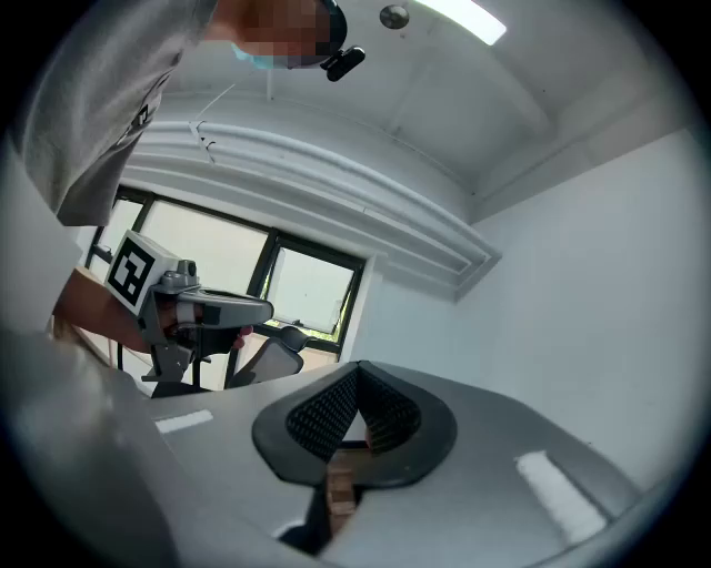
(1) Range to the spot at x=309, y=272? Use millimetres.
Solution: The depth of the spot at x=309, y=272 is 1478 millimetres.
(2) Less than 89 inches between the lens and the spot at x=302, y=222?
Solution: Yes
